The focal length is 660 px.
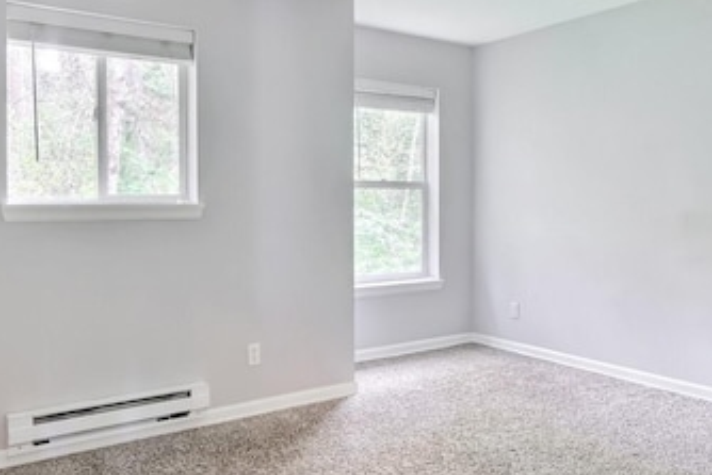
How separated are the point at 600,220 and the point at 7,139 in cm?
354

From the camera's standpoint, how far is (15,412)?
2826 millimetres

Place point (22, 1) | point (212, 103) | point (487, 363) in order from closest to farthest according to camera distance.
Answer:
point (22, 1) → point (212, 103) → point (487, 363)

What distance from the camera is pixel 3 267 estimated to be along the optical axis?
2.76 m

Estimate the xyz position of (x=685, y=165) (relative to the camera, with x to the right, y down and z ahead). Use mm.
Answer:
(1933, -437, 3958)

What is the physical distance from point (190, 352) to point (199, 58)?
1.47m

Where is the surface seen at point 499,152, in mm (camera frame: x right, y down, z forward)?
(1098, -666, 5099)

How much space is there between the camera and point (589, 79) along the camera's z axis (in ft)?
14.6

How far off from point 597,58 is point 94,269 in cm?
340

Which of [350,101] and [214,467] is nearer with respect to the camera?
[214,467]

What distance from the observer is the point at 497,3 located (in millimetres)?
4083

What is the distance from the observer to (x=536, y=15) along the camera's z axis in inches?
174

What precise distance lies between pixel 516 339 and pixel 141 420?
2.93m

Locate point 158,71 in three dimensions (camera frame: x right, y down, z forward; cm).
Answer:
(-98, -83, 320)

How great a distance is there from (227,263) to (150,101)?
2.95 ft

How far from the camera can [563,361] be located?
15.5 feet

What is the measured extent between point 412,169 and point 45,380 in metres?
3.00

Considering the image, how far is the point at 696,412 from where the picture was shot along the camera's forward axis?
369 cm

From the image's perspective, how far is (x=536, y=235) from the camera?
191 inches

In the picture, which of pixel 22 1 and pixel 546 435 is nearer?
pixel 22 1

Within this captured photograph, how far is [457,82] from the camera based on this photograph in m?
5.17

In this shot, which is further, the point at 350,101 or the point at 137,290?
the point at 350,101

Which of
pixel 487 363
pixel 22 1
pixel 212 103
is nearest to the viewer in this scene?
pixel 22 1
